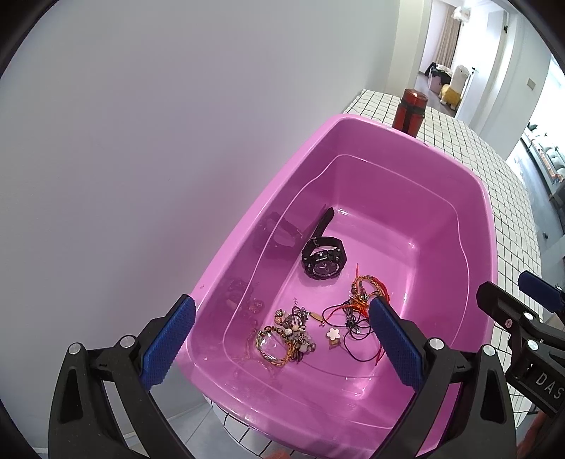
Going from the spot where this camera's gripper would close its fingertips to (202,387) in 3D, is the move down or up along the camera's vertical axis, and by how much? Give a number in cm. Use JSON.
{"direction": "down", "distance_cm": 6.5}

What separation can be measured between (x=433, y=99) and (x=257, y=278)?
13.523 ft

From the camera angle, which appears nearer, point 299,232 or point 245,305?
point 245,305

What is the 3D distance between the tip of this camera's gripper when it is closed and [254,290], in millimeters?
102

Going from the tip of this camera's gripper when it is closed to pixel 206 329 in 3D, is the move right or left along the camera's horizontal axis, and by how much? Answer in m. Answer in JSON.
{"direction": "left", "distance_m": 0.060}

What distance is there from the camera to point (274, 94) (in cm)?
26.3

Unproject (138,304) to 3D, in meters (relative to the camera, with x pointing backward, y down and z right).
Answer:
(-0.203, 0.080, -0.168)

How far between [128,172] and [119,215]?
38 mm

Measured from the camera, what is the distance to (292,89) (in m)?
0.295

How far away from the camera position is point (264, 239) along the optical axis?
7.99 inches

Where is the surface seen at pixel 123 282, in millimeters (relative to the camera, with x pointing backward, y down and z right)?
(-174, 47, -162)

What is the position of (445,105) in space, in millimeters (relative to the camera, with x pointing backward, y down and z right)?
(-2411, -2263, 2805)

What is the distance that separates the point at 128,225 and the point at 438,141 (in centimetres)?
83.8

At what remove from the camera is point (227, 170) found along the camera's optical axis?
261mm

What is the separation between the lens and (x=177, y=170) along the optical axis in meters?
0.188

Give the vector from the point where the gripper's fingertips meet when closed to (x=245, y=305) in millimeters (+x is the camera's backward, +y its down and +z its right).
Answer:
(-85, 38, -39)

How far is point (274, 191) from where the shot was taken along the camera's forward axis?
0.189 meters

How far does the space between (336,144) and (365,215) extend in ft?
0.516

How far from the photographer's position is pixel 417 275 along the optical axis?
0.319 m

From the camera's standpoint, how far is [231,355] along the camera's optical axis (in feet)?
0.616

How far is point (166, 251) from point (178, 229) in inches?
1.13

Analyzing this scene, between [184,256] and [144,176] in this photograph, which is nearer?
[144,176]

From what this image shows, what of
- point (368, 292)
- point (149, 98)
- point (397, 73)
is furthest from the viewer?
point (397, 73)

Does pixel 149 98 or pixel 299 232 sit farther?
pixel 299 232

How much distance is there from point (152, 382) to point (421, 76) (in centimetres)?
589.3

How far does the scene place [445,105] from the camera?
7.910ft

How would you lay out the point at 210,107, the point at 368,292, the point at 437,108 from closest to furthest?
1. the point at 210,107
2. the point at 368,292
3. the point at 437,108
